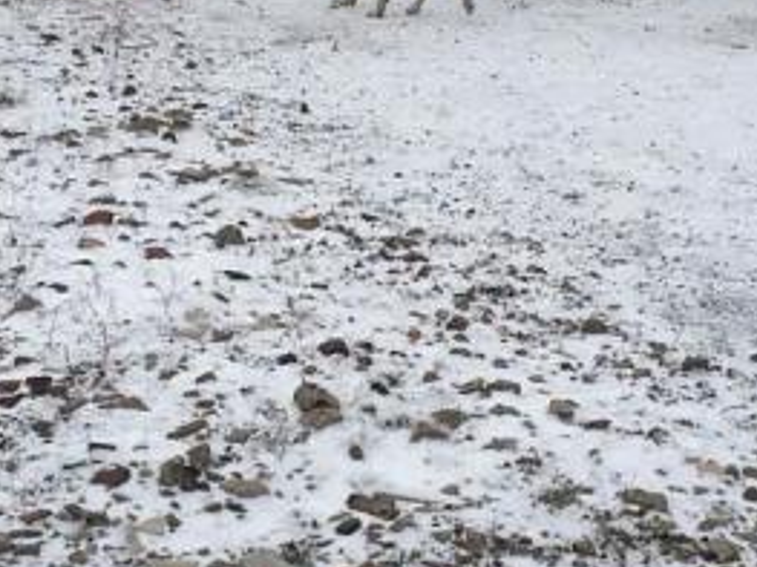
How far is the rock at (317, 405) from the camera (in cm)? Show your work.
Edge pixels: (293, 404), (340, 404)
Actual span ≈ 15.1 cm
Apparent span = 340 - 293 = 47 px
Focal length ≈ 1140 px
Distance from the camera = focal length · actual span / apparent span = 1140 · 15.1 / 47 = 366.3 cm
